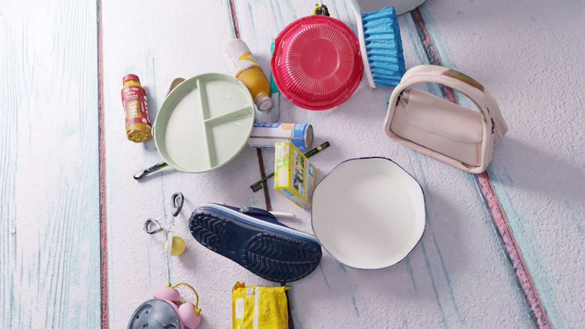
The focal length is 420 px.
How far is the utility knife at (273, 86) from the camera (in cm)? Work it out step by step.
Edge pixels: (273, 38), (275, 122)
True span across the view ≈ 18.7 cm
Span in pixels = √((275 − 273)² + (122 − 38)²) = 84 px
Depth = focal length × true span ÷ span in pixels = 420 × 18.7 ÷ 84 = 93.5 cm
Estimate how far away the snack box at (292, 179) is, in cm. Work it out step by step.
Edge pixels: (293, 144), (293, 202)
True span across the view ≈ 10.8 cm
Span in pixels = 202 − 144 = 58 px
Depth = focal length × true span ÷ span in pixels = 420 × 10.8 ÷ 58 = 78.2 cm
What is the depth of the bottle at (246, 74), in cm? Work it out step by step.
Edge pixels: (227, 41), (270, 109)
True span across the view ≈ 17.8 cm
Span in pixels = √((270 − 227)² + (109 − 41)²) = 80 px
Depth = focal length × true span ÷ span in pixels = 420 × 17.8 ÷ 80 = 93.5 cm
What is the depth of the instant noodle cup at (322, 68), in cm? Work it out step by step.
Edge pixels: (317, 15), (317, 110)
True span across the view ≈ 19.0 cm
Span in pixels = 110 − 15 = 95 px
Depth = focal length × true span ÷ span in pixels = 420 × 19.0 ÷ 95 = 84.0 cm
